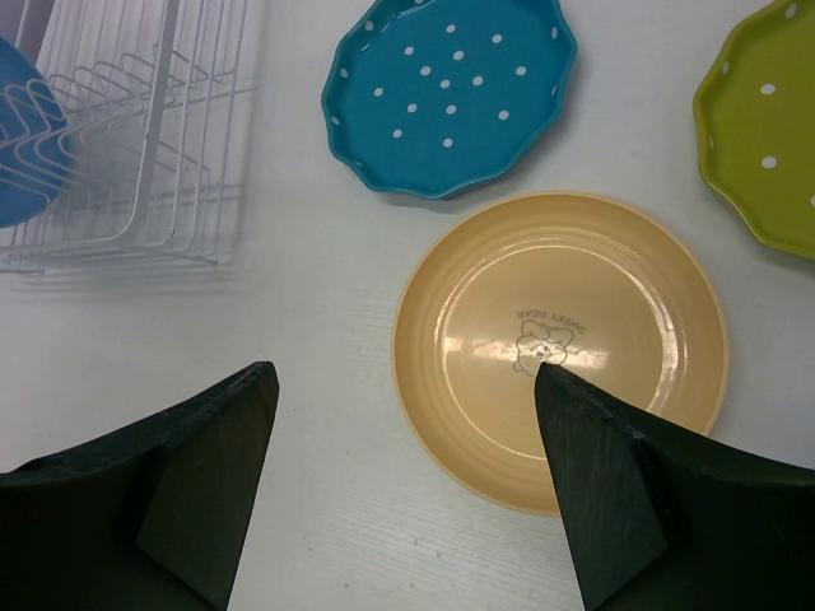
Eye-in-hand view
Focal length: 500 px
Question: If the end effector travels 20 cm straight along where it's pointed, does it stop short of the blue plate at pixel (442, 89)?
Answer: yep

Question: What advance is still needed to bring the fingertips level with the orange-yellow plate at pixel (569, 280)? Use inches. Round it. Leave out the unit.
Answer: 6

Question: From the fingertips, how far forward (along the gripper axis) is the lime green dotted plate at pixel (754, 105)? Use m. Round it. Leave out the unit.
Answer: 0.21

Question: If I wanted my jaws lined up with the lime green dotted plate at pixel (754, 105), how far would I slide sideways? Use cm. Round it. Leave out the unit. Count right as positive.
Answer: 21

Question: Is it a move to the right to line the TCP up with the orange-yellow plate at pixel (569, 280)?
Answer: yep

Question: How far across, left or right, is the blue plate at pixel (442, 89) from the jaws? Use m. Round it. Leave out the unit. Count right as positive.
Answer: 0.03

